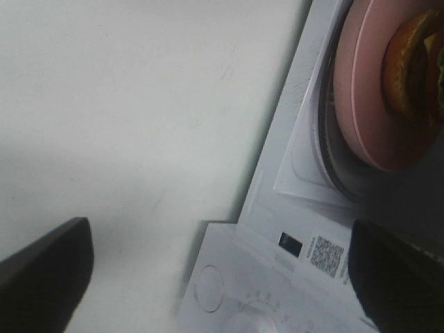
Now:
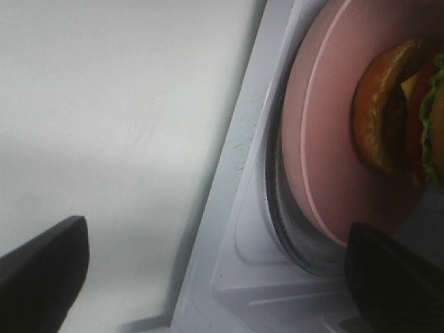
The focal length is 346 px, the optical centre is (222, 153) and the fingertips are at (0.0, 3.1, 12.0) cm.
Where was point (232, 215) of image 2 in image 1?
[291, 139]
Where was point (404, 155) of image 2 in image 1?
[423, 100]
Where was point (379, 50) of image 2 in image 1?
[405, 17]
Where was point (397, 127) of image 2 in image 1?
[419, 75]
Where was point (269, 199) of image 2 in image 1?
[319, 131]
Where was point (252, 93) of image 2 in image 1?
[309, 45]
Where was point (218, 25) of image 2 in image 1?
out of view
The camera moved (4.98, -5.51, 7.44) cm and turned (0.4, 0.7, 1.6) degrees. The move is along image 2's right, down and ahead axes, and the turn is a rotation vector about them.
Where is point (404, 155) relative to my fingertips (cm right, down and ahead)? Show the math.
Same point in image 1: (423, 100)
Lens distortion: small
With the camera's turn undone = (423, 100) rotated by (-0.4, -0.7, -1.6) degrees = (416, 97)
Parallax in y = 97 - 155 = -58 px
Pixels from centre = 97 - 153 = -56 px
Depth = (focal length * move down - pixels from centre * move ahead) / parallax = (346 * (-5.51) - (-56) * 7.44) / (-58) = (-1906.46 - (-416.64)) / (-58) = -1489.82 / (-58) = 25.7 cm
Right of the camera = (x - centre x) * depth / focal length = (404 - 222) * 25.7 / 346 = 13.5 cm
Down from the camera = (y - centre y) * depth / focal length = (155 - 153) * 25.7 / 346 = 0.1 cm
Offset = (right, down, depth) - fingertips = (13.5, 0.1, 25.7) - (0.0, 3.1, 12.0) = (13.5, -3.0, 13.7) cm
Would the fingertips close on that exact spot? no
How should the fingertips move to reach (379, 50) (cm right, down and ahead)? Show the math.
Same point in image 1: (405, 17)
Lens distortion: small
With the camera's turn undone = (405, 17) rotated by (-0.4, -0.7, -1.6) degrees = (395, 16)
Parallax in y = 16 - 50 = -34 px
Pixels from centre = 16 - 153 = -137 px
Depth = (focal length * move down - pixels from centre * move ahead) / parallax = (346 * (-5.51) - (-137) * 7.44) / (-34) = (-1906.46 - (-1019.28)) / (-34) = -887.18 / (-34) = 26.1 cm
Right of the camera = (x - centre x) * depth / focal length = (379 - 222) * 26.1 / 346 = 11.8 cm
Down from the camera = (y - centre y) * depth / focal length = (50 - 153) * 26.1 / 346 = -7.8 cm
Offset = (right, down, depth) - fingertips = (11.8, -7.8, 26.1) - (0.0, 3.1, 12.0) = (11.8, -10.9, 14.1) cm
Would the fingertips close on that exact spot? no
